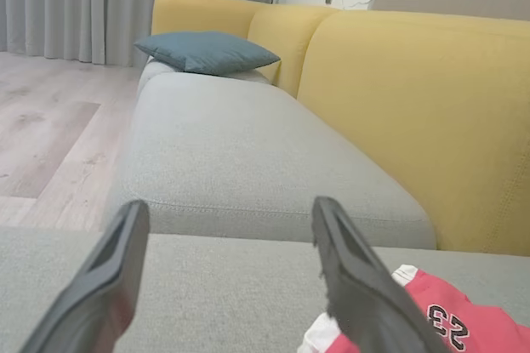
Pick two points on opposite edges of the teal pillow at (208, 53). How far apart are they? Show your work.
Actual size: about 54.8 cm
Edges: (147, 53), (273, 53)
Apparent size = 273 - 147 = 126 px
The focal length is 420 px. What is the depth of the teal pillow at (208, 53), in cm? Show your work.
Distance = focal length * actual size / apparent size = 420 * 54.8 / 126 = 182.7 cm
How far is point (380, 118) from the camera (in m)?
1.013
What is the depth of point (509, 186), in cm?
64.5
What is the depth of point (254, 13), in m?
2.726
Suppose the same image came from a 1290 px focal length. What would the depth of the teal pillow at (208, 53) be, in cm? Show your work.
Distance = focal length * actual size / apparent size = 1290 * 54.8 / 126 = 561.0 cm
